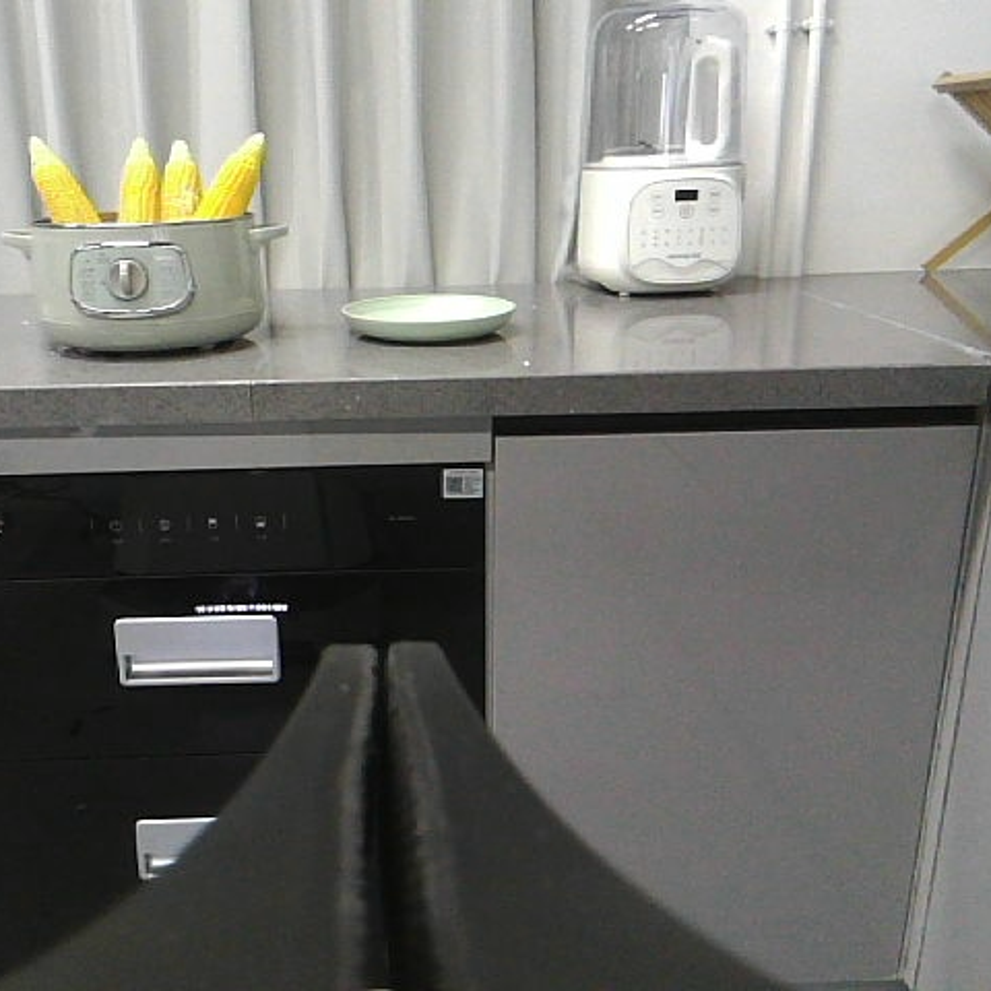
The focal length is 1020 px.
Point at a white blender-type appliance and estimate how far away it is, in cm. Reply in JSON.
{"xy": [661, 170], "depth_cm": 131.5}
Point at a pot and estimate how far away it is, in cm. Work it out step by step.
Position in the image: (120, 288)
Opposite edges: (33, 287), (262, 281)
Apparent size = sqrt((262 - 33)**2 + (287 - 281)**2) = 229 px
True size ~ 24.4 cm
Depth = focal length * true size / apparent size = 1020 * 24.4 / 229 = 108.7 cm
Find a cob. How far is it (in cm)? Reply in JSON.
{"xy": [56, 180], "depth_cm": 119.4}
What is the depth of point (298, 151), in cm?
149.6
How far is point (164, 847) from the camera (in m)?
1.058
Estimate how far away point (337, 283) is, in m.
1.547
